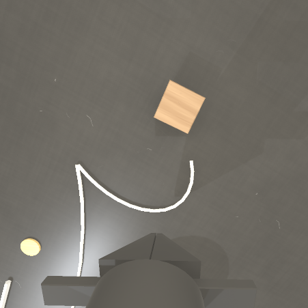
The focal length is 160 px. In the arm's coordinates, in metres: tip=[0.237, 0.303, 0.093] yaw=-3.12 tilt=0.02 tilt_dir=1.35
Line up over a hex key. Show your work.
Hex key: at (2, 303)
Going straight down, the gripper lands at: (158, 220)
Gap right in the picture: about -0.179 m
Gap up in the picture: about -0.108 m
Picture right, in the arm's axes = (cos(yaw), sin(yaw)) = (cos(-3.12), sin(-3.12)) = (-1.000, -0.022)
Picture up, in the arm's axes = (-sin(yaw), cos(yaw)) = (0.022, -1.000)
Move = gap right * picture right + gap up * picture up = -0.179 * (-1.000, -0.022) + (-0.108) * (0.022, -1.000) = (0.177, 0.112) m
Target = tip + move = (0.237, 0.303) + (0.177, 0.112) = (0.414, 0.415) m
Distance to move = sqrt(0.177^2 + 0.112^2) = 0.209 m
Already lined up (within 0.02 m)? 0.209 >= 0.02, so no
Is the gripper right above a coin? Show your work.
Coin: at (30, 246)
Going straight down, the gripper lands at: (158, 220)
Gap right in the picture: about -0.136 m
Gap up in the picture: about -0.034 m
Picture right, in the arm's axes = (cos(yaw), sin(yaw)) = (cos(-3.12), sin(-3.12)) = (-1.000, -0.022)
Picture up, in the arm's axes = (-sin(yaw), cos(yaw)) = (0.022, -1.000)
Move = gap right * picture right + gap up * picture up = -0.136 * (-1.000, -0.022) + (-0.034) * (0.022, -1.000) = (0.135, 0.037) m
Target = tip + move = (0.237, 0.303) + (0.135, 0.037) = (0.372, 0.340) m
Distance to move = sqrt(0.135^2 + 0.037^2) = 0.140 m
Lined up (within 0.02 m)? 0.140 >= 0.02, so no
